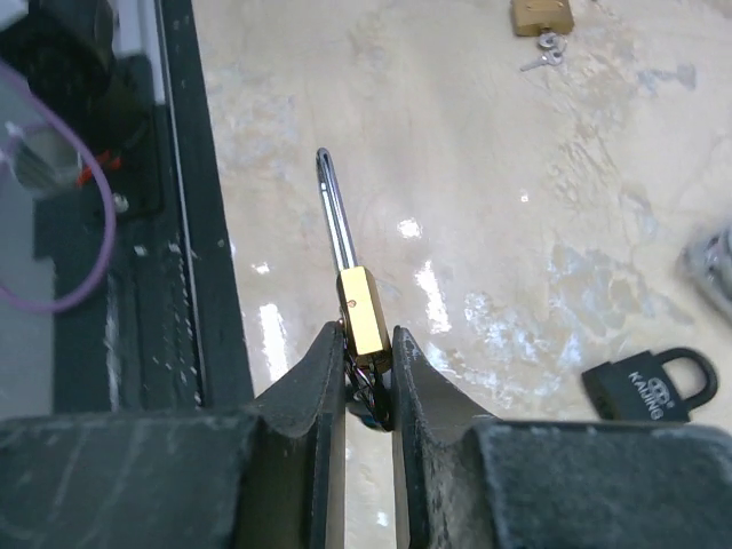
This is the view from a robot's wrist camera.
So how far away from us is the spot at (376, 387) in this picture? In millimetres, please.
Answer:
Estimated at 123 millimetres.
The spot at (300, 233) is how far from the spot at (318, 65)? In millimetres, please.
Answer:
Straight line: 193 millimetres.
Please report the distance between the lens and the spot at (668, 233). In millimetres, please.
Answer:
It's about 367 millimetres away.
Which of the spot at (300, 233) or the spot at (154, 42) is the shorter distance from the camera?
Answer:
That's the spot at (300, 233).
